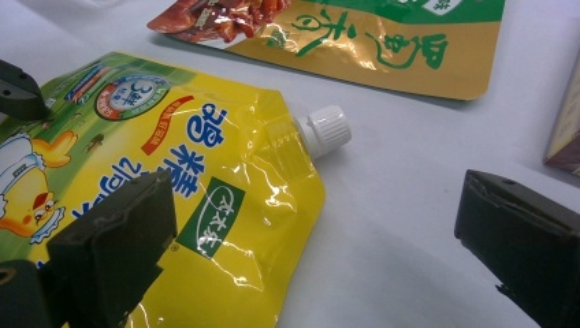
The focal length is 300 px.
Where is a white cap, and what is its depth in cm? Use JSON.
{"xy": [324, 129], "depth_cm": 13.0}
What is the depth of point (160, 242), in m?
0.079
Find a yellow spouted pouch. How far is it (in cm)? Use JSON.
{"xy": [148, 116], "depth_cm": 15.1}
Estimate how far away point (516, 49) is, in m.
0.174
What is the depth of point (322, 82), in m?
0.180
